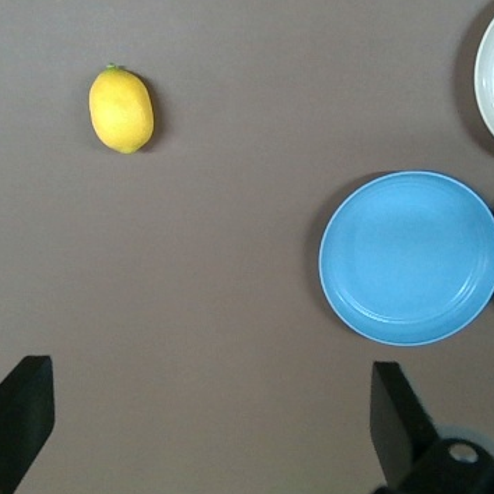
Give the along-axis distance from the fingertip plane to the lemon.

Approximately 38.1 cm

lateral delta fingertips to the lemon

Left: 11.5 cm

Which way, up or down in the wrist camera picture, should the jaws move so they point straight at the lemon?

Up

